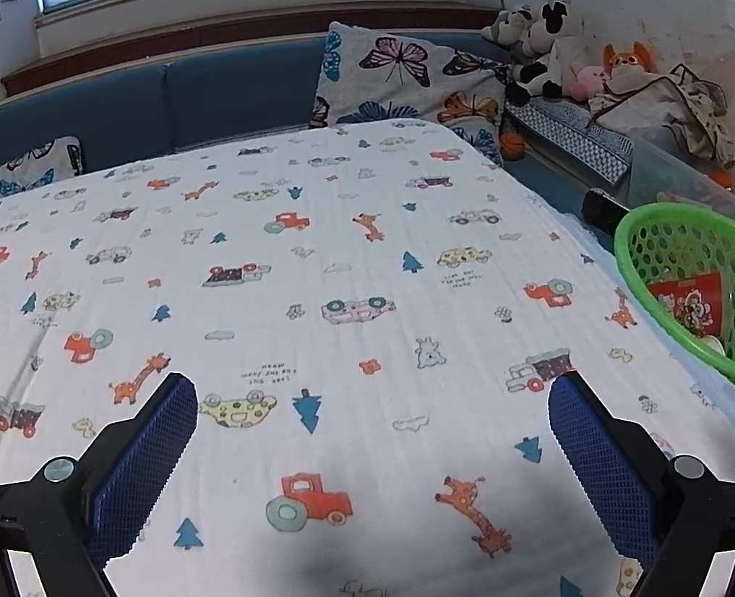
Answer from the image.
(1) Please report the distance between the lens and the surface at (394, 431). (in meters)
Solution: That's 0.253 meters.
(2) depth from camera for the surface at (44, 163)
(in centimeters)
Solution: That's 104.3 centimeters.
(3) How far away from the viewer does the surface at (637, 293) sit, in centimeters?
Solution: Roughly 32.7 centimeters from the viewpoint.
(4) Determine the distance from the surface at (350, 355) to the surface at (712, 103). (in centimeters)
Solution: About 109.1 centimeters apart.
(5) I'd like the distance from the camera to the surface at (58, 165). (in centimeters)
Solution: I'd estimate 106.3 centimeters.
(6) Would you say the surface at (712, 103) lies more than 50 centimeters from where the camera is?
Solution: yes
